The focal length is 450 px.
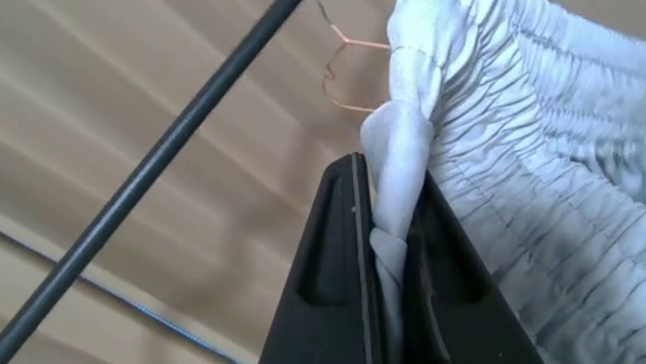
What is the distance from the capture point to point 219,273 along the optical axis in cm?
77.1

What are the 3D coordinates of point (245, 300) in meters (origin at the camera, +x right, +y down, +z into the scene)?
(-0.134, 0.206, 0.788)

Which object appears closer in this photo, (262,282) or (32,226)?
(32,226)

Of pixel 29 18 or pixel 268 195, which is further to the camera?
pixel 268 195

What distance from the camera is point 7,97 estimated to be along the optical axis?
592 millimetres

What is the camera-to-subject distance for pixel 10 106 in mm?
597

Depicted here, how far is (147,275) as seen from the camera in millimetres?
680

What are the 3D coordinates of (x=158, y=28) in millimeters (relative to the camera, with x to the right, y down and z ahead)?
(-229, -215, 641)

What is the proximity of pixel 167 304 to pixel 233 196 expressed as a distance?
0.623 ft

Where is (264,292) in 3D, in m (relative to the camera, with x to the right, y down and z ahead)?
(-0.103, 0.196, 0.808)

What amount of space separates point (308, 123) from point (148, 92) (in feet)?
0.810

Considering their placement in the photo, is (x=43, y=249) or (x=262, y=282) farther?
(x=262, y=282)

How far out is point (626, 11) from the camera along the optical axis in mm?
999

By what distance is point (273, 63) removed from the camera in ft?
2.337

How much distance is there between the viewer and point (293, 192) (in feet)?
2.556

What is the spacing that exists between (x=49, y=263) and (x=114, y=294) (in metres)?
0.095

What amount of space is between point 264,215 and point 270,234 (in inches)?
1.31

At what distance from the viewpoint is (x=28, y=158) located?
625 millimetres

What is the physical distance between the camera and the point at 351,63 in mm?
775

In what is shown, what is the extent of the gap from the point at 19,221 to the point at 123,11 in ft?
1.011

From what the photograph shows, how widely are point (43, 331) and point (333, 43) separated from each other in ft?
2.071
